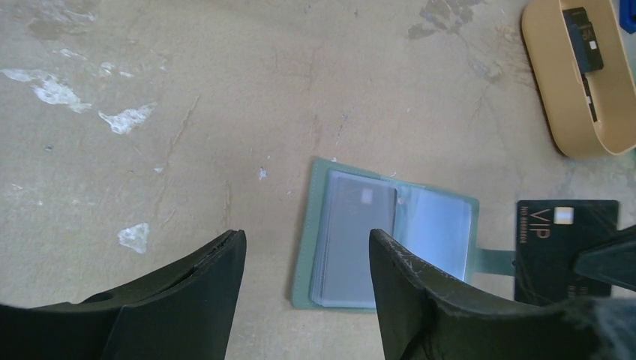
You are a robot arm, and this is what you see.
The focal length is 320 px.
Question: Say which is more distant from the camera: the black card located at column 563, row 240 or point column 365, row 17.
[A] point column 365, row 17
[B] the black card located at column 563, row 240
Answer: A

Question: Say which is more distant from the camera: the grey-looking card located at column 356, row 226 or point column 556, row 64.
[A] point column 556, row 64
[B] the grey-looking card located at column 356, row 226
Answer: A

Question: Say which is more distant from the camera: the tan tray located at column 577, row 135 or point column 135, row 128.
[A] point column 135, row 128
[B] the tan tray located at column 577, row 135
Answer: B

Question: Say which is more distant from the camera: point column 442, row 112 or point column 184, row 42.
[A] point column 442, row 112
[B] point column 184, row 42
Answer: A

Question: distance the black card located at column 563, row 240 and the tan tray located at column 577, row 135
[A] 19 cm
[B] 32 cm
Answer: A

